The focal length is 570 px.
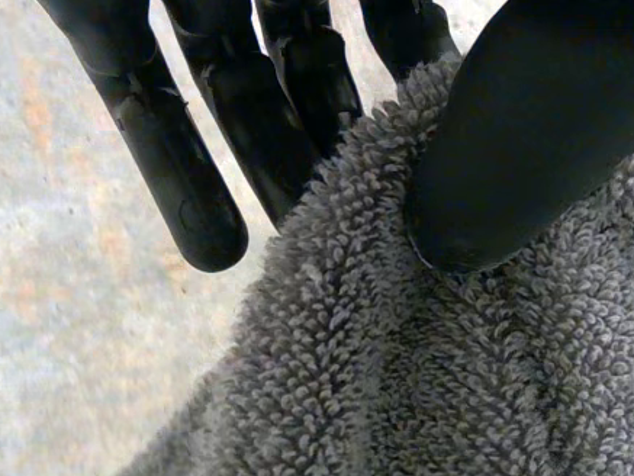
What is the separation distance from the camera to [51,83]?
2.048ft

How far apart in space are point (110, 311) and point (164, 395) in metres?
0.102

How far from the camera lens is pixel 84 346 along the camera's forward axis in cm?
59.3

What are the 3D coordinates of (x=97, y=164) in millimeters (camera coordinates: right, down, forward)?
(-226, -76, 618)

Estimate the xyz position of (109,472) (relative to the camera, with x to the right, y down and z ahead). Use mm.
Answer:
(-204, 233, 580)

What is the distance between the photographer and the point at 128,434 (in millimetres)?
586

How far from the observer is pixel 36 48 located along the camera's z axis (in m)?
0.628

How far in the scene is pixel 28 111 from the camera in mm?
617

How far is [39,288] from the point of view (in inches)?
23.47

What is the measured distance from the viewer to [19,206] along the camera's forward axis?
60.4cm

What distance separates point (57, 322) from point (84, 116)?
21.5cm

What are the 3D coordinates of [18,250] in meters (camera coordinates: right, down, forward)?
(-0.296, 0.013, 0.598)

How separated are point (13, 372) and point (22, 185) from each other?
0.186 meters

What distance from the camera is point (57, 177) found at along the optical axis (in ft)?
2.007

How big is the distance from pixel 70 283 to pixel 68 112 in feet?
0.586

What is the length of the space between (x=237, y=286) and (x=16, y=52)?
1.087ft

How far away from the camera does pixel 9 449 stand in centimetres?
57.3
